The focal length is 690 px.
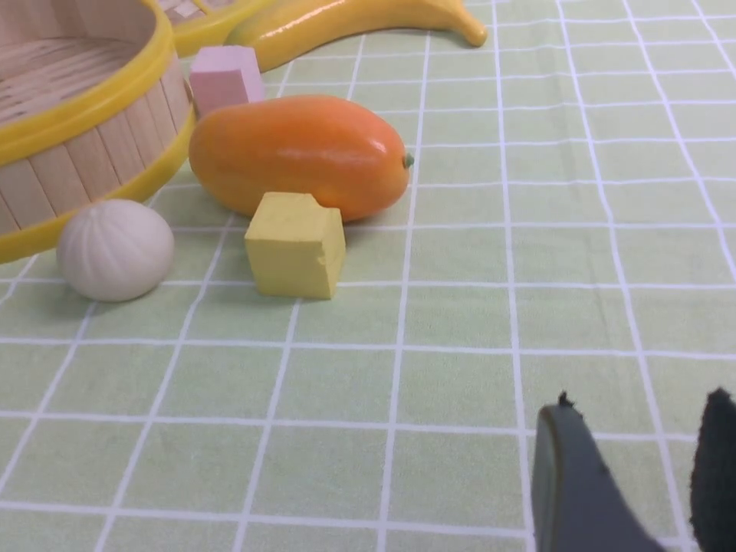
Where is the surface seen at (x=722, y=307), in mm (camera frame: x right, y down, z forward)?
(151, 13, 299)

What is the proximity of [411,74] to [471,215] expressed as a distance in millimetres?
156

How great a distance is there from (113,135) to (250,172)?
0.08 m

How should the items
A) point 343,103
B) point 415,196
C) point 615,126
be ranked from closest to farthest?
point 343,103 → point 415,196 → point 615,126

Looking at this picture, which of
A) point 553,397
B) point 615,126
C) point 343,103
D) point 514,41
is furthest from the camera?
point 514,41

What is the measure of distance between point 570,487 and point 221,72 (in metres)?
0.38

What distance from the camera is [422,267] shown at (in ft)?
1.09

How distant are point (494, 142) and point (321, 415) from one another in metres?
0.21

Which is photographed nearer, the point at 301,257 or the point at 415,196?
the point at 301,257

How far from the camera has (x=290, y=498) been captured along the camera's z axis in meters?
0.25

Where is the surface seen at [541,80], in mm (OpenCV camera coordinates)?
(111, -126, 451)

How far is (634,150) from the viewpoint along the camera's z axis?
386 mm

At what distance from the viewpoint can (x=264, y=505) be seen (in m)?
0.25

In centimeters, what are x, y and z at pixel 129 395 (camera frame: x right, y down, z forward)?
(-10.0, 5.0, 29.2)

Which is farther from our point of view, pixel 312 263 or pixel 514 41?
pixel 514 41

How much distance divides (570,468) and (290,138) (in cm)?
26.0

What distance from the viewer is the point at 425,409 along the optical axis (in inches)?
10.76

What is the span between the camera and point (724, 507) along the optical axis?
9.8 cm

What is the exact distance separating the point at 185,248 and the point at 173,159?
7.5 centimetres

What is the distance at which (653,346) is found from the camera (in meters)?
0.29

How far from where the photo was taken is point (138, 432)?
0.28 meters

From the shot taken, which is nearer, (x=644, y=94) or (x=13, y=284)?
(x=13, y=284)

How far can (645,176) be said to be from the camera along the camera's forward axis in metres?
0.37
